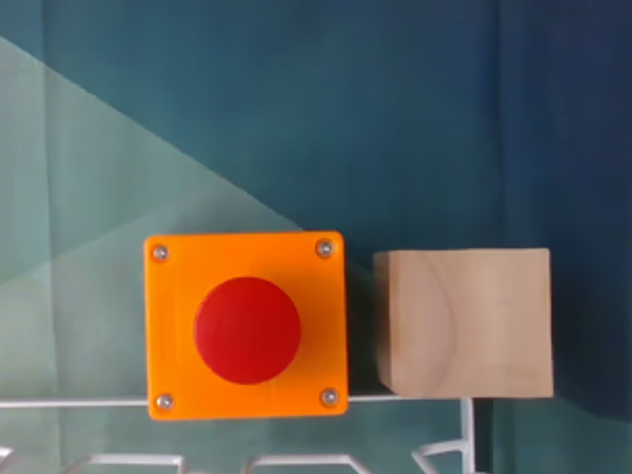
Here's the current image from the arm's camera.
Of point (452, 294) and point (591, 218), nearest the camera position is point (452, 294).
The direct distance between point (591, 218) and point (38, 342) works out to 26.1 cm.
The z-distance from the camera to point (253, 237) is 36.2 cm.
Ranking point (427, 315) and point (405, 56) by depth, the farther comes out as point (405, 56).
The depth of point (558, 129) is 44.6 cm.
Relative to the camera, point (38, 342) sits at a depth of 41.7 cm.
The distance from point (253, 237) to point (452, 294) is 8.4 cm.
